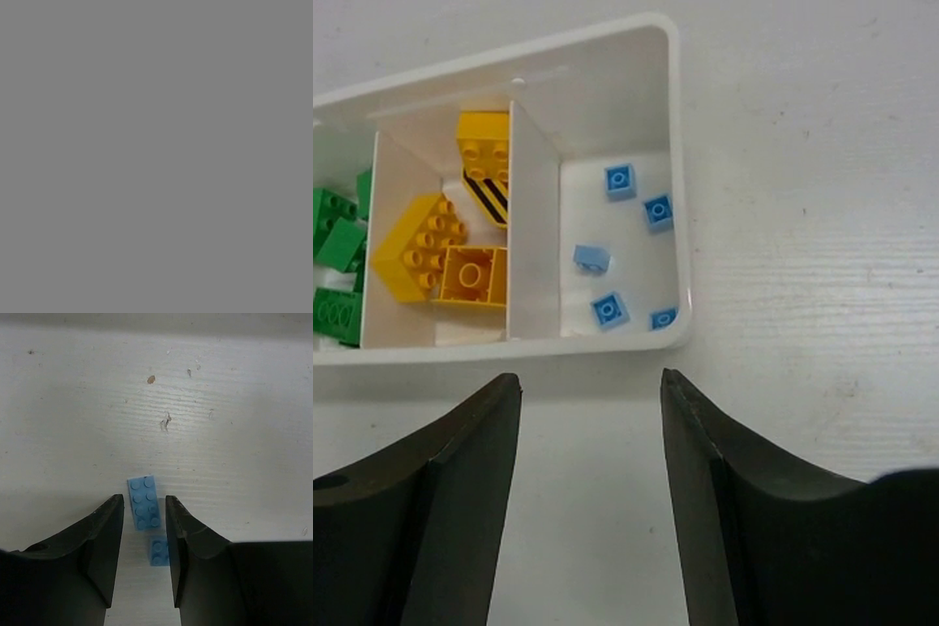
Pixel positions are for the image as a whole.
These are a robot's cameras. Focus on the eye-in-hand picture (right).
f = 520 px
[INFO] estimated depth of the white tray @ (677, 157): 202 millimetres.
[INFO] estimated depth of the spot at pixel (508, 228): 246 millimetres.
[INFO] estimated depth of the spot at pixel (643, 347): 191 millimetres.
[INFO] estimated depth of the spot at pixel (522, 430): 301 millimetres.
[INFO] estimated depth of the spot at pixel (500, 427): 124 millimetres.
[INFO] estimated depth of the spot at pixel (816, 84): 288 millimetres.
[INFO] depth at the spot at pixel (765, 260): 279 millimetres.
